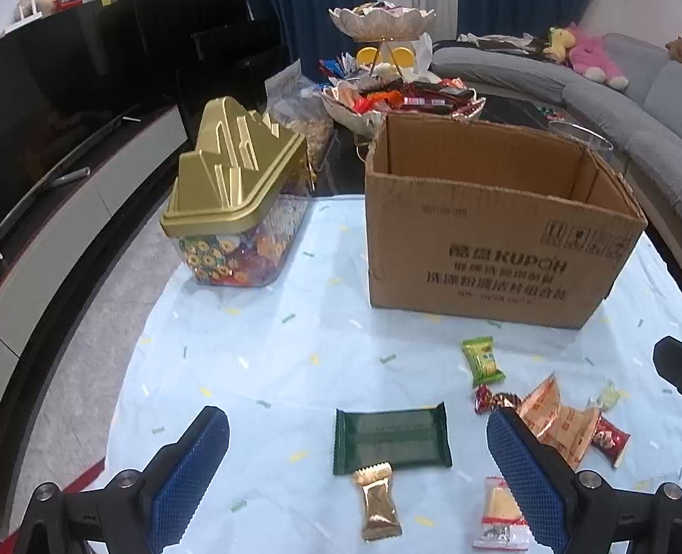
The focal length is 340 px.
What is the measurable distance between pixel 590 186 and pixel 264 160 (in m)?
0.35

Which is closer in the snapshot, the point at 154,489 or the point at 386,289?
the point at 154,489

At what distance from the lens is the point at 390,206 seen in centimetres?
24.0

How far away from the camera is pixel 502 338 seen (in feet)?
0.96

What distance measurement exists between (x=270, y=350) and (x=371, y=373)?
100mm

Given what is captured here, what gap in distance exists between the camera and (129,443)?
0.25m

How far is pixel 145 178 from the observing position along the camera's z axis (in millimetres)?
1258

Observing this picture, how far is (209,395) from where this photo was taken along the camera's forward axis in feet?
0.92

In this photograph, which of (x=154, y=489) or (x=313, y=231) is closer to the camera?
(x=154, y=489)

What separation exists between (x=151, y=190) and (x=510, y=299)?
155.0 cm

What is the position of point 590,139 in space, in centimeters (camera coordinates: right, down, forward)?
(34.1, -20.7, 34.6)

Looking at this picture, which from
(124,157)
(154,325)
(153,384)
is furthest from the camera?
(124,157)

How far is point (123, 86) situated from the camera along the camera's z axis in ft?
4.10

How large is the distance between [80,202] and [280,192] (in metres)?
1.03

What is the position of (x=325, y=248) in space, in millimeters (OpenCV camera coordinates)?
(-19, -35, 405)

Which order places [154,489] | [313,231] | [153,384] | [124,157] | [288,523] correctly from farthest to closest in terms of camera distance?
[124,157] → [313,231] → [153,384] → [288,523] → [154,489]

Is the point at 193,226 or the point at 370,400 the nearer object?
the point at 370,400

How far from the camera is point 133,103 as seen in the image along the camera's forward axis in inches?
53.64

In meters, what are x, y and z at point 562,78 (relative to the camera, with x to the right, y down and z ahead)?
(1.205, -1.172, 1.339)

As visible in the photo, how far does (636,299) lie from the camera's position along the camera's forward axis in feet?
0.99

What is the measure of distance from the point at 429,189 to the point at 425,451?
191 millimetres

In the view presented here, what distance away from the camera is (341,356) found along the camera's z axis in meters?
0.30

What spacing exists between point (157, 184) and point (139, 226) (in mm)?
229
